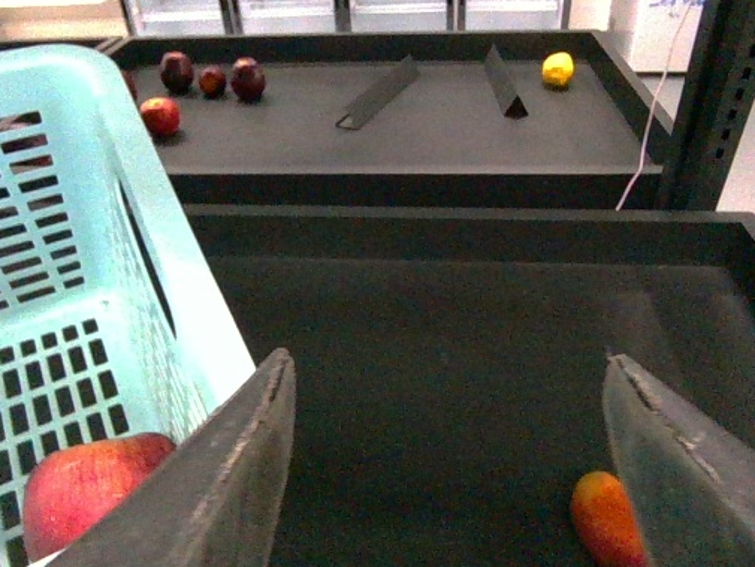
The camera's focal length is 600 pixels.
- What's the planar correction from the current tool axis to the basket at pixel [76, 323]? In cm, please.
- Left: 23.2 cm; down: 18.7 cm.
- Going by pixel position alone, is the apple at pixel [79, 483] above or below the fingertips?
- Below.
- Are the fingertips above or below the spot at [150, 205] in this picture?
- Below.
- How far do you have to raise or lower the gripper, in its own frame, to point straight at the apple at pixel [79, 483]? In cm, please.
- Down: 17.0 cm.
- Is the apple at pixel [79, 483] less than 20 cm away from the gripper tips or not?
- No.
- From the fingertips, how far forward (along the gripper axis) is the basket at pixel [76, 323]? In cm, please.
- Approx. 25.1 cm.
